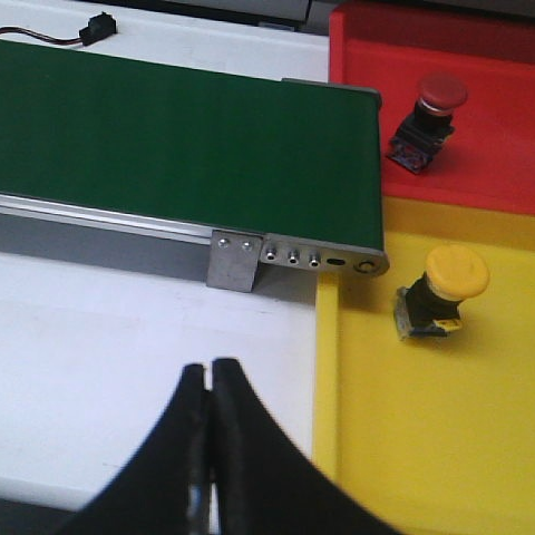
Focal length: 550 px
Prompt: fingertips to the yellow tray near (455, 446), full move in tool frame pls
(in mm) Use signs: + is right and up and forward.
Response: [152, -164, 186]

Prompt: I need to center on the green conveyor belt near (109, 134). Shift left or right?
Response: left

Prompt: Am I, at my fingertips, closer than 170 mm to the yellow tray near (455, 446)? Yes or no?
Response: No

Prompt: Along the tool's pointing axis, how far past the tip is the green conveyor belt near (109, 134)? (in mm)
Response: 295

